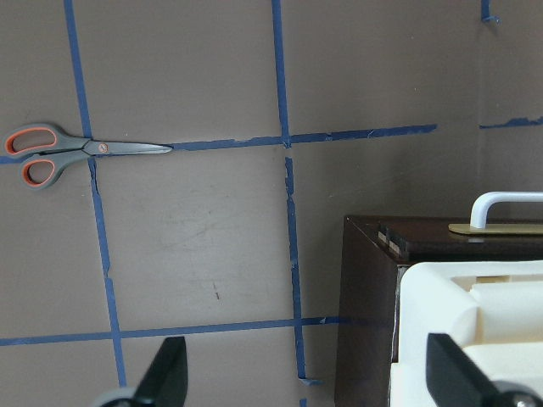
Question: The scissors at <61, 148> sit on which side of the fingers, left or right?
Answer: Left!

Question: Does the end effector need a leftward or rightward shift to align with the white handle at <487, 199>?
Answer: Easy: right.

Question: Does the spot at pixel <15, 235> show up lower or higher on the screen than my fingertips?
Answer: The spot at pixel <15, 235> is higher in the photo.

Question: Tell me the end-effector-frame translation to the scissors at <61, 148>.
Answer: You'd move 273 mm to the left, 92 mm up and 331 mm forward.

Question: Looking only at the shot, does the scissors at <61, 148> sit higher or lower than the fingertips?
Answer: The scissors at <61, 148> is higher in the shot.

